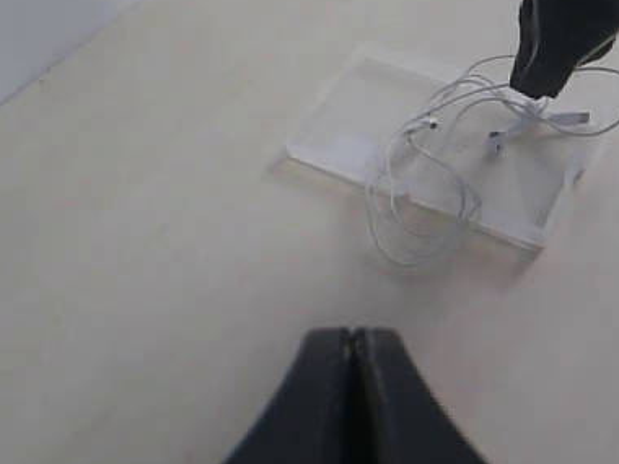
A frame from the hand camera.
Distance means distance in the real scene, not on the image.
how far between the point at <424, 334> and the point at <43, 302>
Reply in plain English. distance from the point at <424, 334> to the point at <43, 302> is roughly 24.4 centimeters
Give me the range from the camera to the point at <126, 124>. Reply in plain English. The camera sees the point at <126, 124> at a depth of 61.5 centimeters.
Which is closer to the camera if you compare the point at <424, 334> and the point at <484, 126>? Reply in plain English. Comparing the point at <424, 334> and the point at <484, 126>, the smaller distance from the camera belongs to the point at <424, 334>.
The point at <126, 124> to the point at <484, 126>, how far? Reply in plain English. The point at <126, 124> and the point at <484, 126> sit about 27.0 centimeters from each other.
